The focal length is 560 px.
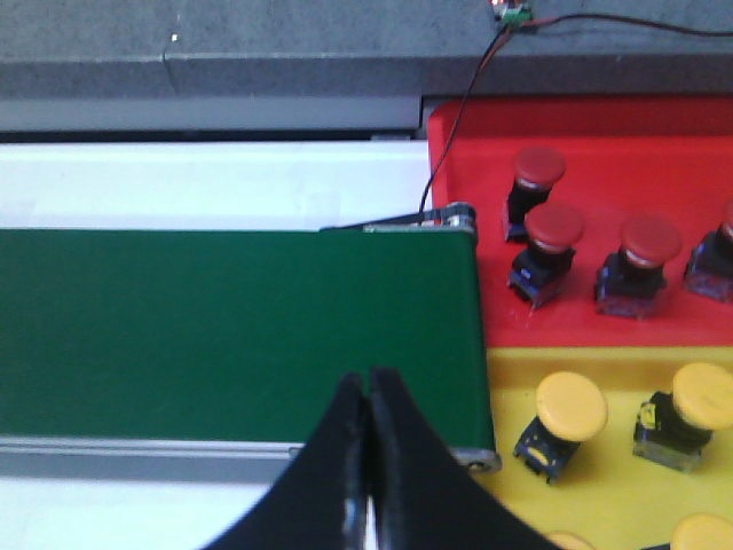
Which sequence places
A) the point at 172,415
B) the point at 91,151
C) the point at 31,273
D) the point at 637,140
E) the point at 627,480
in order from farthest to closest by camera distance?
the point at 91,151, the point at 637,140, the point at 31,273, the point at 627,480, the point at 172,415

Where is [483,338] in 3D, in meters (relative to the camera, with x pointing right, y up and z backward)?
(0.074, -0.047, -0.346)

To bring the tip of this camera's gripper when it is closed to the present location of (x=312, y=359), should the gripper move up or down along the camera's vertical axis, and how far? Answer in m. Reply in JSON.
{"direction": "down", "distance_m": 0.027}

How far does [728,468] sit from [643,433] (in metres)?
0.063

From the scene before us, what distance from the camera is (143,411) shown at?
322 mm

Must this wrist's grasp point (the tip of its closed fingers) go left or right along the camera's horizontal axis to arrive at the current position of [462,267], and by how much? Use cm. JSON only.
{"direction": "right", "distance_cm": 6.3}

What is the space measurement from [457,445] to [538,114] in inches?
13.23

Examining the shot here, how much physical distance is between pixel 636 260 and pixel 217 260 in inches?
10.91

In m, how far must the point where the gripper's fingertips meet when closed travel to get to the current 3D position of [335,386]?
0.215

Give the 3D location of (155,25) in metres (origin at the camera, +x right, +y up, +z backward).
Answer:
(-0.186, 0.212, -0.511)

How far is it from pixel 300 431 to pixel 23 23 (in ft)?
1.537

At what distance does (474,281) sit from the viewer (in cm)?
36.8

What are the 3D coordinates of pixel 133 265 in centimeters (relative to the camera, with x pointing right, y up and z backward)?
(-15.6, -0.2, -38.5)

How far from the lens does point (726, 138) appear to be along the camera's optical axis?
526 millimetres

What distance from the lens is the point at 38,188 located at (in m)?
0.538

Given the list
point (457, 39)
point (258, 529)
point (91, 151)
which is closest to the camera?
point (258, 529)

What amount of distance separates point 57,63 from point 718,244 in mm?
542

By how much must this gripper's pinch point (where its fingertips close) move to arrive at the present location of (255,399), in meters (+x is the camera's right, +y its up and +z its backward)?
(-0.064, -0.047, -0.208)

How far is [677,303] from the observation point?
42.4 cm

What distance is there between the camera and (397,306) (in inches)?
14.05

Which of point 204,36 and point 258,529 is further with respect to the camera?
point 204,36

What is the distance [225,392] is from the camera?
1.074 ft

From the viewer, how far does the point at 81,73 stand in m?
0.494

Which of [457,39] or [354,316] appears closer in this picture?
[354,316]

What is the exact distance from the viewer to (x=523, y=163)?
0.415 m

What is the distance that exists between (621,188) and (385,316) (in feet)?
0.905

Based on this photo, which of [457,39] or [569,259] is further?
[457,39]
